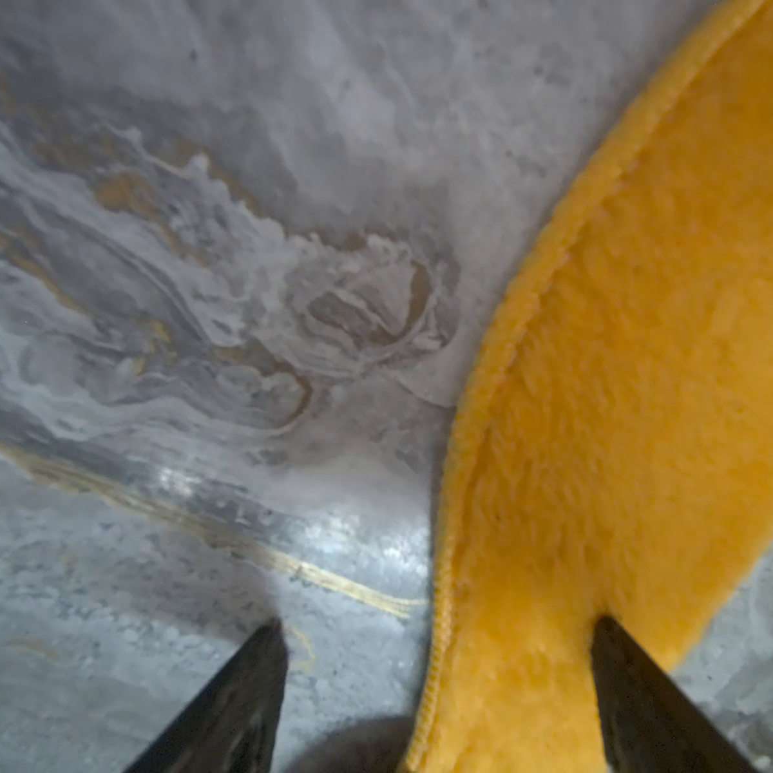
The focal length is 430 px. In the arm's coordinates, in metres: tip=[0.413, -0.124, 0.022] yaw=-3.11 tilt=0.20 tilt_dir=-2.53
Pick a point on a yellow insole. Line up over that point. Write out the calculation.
Yellow insole: at (701, 368)
Spot straight below the gripper: (438, 641)
Gap right in the image ≈ 0.048 m
Gap up in the image ≈ 0.057 m
Image right, in the arm's axes = (cos(yaw), sin(yaw)) = (cos(-3.11), sin(-3.11)) = (-1.000, -0.032)
Image up, in the arm's axes = (-sin(yaw), cos(yaw)) = (0.032, -1.000)
Move = gap right × image right + gap up × image up = 0.048 × (-1.000, -0.032) + 0.057 × (0.032, -1.000) = (-0.046, -0.059) m
New position = tip + move = (0.413, -0.124) + (-0.046, -0.059) = (0.367, -0.183) m
Distance to move = √((-0.046)² + (-0.059)²) = 0.075 m
Lined up before moving (within 0.02 m)? 0.075 ≥ 0.02, so no
